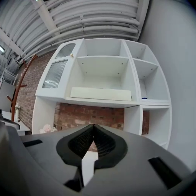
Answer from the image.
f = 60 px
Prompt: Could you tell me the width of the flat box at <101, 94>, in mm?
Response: Maybe 57 millimetres.

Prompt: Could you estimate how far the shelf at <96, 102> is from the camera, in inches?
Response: 11 inches.

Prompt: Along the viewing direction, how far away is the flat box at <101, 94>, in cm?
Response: Somewhere near 28 centimetres.

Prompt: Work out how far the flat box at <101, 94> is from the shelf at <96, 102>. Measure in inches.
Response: Best guess: 2 inches.

